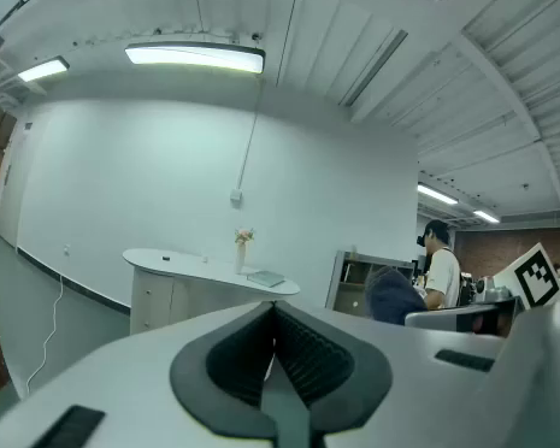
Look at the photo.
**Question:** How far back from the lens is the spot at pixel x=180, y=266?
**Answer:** 103 centimeters

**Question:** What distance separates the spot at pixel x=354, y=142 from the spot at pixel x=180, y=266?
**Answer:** 195 centimeters

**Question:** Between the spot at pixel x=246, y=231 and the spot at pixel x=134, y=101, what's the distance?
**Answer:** 189 centimeters

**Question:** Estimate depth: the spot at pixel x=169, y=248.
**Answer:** 141 centimeters

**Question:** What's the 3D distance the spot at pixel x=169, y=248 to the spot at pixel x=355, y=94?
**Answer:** 237 centimeters

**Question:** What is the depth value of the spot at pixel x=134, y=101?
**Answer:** 136 centimeters

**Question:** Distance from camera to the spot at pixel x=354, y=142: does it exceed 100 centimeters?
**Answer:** Yes

